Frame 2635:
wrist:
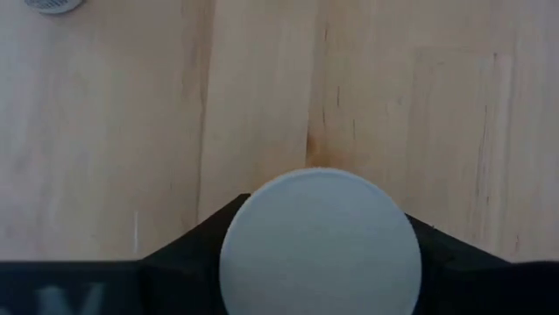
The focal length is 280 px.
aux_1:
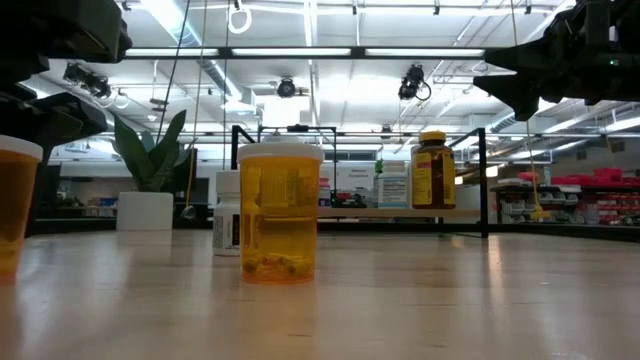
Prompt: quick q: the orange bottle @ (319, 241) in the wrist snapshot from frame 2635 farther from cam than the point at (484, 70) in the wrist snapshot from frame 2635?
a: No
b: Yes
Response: a: No

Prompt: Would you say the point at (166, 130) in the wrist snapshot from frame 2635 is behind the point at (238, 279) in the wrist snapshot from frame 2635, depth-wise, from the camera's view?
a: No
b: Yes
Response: b: Yes

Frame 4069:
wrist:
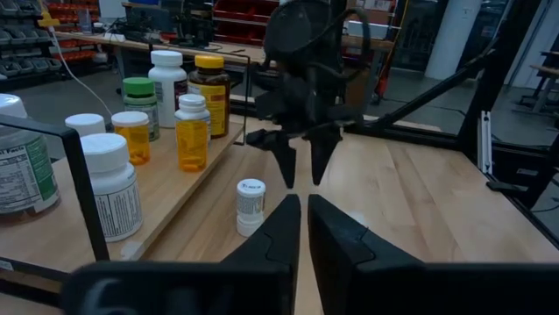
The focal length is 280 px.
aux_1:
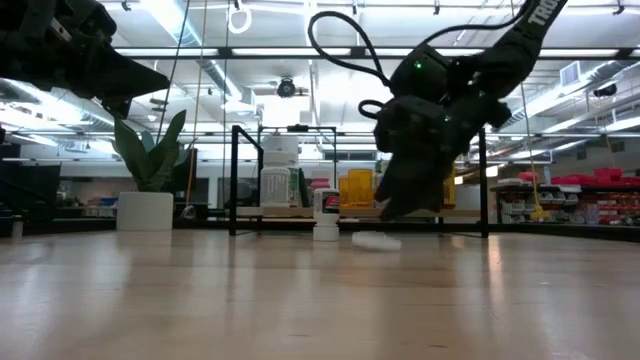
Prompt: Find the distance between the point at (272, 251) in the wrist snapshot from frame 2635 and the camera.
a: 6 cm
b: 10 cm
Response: a: 6 cm

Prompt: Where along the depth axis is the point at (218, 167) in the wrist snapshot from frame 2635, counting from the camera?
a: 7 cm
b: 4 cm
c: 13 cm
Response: c: 13 cm

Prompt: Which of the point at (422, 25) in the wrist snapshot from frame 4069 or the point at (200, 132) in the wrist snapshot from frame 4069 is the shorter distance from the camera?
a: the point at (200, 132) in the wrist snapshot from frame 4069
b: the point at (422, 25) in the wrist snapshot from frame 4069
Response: a: the point at (200, 132) in the wrist snapshot from frame 4069

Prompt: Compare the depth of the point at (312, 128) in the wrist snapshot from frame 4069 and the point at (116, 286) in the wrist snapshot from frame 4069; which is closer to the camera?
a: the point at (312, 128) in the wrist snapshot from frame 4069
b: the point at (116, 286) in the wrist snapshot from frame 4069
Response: b: the point at (116, 286) in the wrist snapshot from frame 4069

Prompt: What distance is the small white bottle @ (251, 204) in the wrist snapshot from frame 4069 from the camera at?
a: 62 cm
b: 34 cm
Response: b: 34 cm

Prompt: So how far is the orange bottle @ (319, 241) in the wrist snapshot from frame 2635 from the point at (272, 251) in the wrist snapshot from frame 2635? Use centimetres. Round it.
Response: 1 cm.

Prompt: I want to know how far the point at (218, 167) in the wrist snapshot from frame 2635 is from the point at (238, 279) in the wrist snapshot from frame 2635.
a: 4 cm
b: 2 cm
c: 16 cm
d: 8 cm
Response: d: 8 cm

